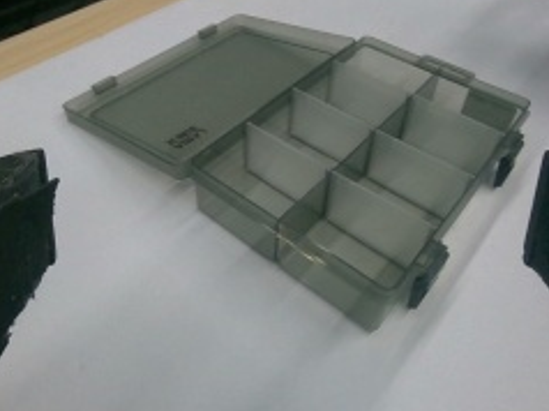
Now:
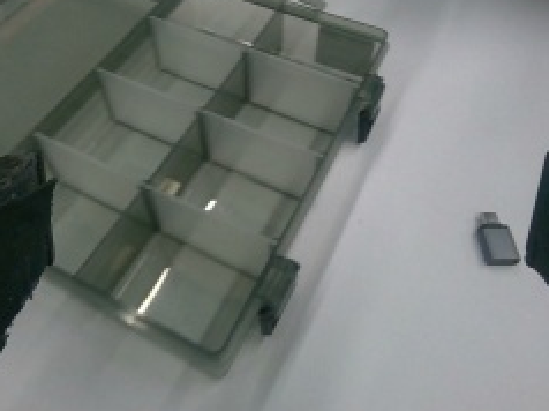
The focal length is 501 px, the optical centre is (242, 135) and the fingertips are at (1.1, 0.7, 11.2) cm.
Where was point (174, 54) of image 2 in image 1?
[344, 93]
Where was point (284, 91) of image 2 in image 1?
[435, 135]
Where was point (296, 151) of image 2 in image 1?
[451, 171]
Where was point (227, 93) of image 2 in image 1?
[391, 125]
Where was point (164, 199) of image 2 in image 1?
[344, 185]
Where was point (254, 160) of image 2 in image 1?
[408, 179]
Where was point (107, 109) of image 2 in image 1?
[288, 123]
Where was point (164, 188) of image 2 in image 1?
[343, 177]
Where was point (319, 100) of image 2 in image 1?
[464, 146]
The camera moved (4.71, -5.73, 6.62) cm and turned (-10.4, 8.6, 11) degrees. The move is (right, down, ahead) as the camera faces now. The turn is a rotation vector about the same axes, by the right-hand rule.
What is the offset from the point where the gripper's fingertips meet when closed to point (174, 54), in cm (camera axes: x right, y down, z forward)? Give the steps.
Match in image 1: (344, 93)
Lens distortion: small
Without the rotation = (344, 93) rotated by (10.4, -8.6, -11) degrees = (251, -11)
Shift in x = 251 − 174 = 77 px
Pixels from centre = 251 − 242 = 9 px
Depth = (focal length × move right − pixels from centre × move ahead) ÷ shift = (501 × 4.71 − 9 × 6.62) ÷ 77 = (2359.71 − 59.58) ÷ 77 = 2300.13 ÷ 77 = 29.9 cm
Right of the camera = (x − centre x) × depth ÷ focal length = (174 − 242) × 29.9 ÷ 501 = -4.1 cm
Down from the camera = (y − centre y) × depth ÷ focal length = (54 − 135) × 29.9 ÷ 501 = -4.8 cm
Offset = (right, down, depth) − fingertips = (-4.1, -4.8, 29.9) − (1.1, 0.7, 11.2) = (-5.2, -5.5, 18.7) cm
Between the fingers? no
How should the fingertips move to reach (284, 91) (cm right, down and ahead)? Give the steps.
Match in image 1: (435, 135)
Lens distortion: small
Without the rotation = (435, 135) rotated by (10.4, -8.6, -11) degrees = (344, 16)
Shift in y = 16 − 91 = -75 px
Pixels from centre = 16 − 135 = -119 px
Depth = (focal length × move down − pixels from centre × move ahead) ÷ shift = (501 × (-5.73) − (-119) × 6.62) ÷ (-75) = (-2870.73 − (-787.78)) ÷ (-75) = -2082.95 ÷ (-75) = 27.8 cm
Right of the camera = (x − centre x) × depth ÷ focal length = (284 − 242) × 27.8 ÷ 501 = 2.3 cm
Down from the camera = (y − centre y) × depth ÷ focal length = (91 − 135) × 27.8 ÷ 501 = -2.4 cm
Offset = (right, down, depth) − fingertips = (2.3, -2.4, 27.8) − (1.1, 0.7, 11.2) = (1.2, -3.1, 16.6) cm
Between the fingers? no
